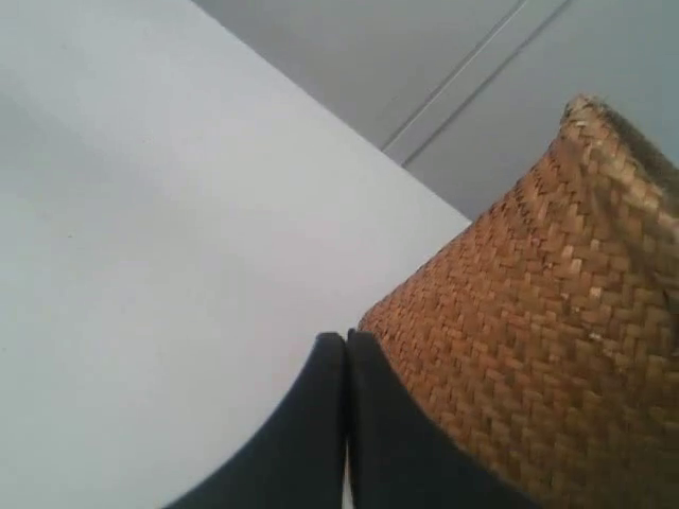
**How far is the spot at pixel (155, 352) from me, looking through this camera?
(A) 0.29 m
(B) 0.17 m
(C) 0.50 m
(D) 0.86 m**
(A) 0.29 m

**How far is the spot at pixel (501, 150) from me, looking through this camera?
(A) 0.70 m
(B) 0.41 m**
(A) 0.70 m

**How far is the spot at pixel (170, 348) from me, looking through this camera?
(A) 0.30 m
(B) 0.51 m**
(A) 0.30 m

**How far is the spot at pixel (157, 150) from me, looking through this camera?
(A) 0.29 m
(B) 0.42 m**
(B) 0.42 m

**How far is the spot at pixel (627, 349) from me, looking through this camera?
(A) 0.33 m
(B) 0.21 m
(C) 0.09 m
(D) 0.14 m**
(B) 0.21 m

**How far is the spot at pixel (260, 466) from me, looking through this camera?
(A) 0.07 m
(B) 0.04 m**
(A) 0.07 m

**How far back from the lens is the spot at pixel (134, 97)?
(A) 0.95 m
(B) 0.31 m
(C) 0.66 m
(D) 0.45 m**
(D) 0.45 m

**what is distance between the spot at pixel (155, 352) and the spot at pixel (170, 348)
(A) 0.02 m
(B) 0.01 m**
(B) 0.01 m

